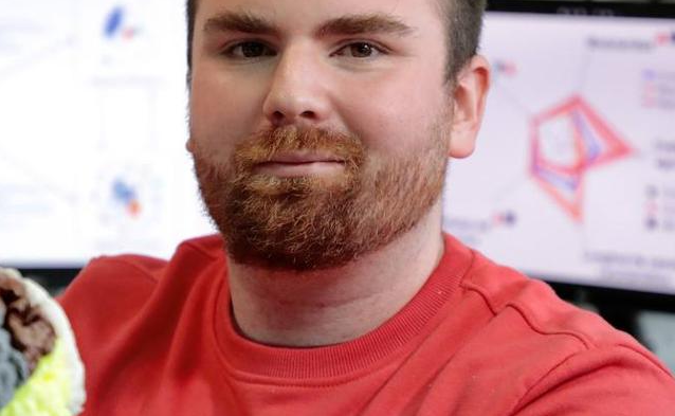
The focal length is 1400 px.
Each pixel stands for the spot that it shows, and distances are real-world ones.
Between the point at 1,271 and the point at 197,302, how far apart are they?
1.31ft

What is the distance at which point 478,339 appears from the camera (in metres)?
1.04

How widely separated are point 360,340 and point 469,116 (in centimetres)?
24

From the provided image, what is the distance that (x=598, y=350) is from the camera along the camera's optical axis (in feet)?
3.25

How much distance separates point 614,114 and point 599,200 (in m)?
0.11

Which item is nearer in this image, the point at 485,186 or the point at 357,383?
the point at 357,383

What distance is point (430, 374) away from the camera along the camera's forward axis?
1039 millimetres

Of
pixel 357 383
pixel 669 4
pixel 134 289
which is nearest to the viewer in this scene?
pixel 357 383

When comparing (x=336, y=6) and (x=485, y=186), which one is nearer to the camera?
(x=336, y=6)

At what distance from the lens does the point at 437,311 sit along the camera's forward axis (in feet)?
3.57

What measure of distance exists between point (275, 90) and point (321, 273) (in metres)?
0.15

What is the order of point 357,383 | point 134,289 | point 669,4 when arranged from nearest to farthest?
1. point 357,383
2. point 134,289
3. point 669,4

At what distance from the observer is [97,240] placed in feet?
6.07

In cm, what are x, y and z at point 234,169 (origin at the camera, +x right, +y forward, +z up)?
(-8, 108, 3)

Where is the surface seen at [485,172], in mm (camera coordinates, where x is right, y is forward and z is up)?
(193, 1842, 47)

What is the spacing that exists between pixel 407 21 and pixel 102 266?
1.28ft

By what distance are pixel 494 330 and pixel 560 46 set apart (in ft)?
2.72

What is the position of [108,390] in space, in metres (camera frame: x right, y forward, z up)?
(-0.19, 1.16, -0.15)

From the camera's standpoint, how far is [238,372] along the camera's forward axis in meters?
1.10

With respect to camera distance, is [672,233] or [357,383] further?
[672,233]

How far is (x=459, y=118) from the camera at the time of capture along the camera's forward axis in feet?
3.93

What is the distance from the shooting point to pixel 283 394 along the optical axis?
41.8 inches

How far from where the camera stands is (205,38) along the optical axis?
111cm
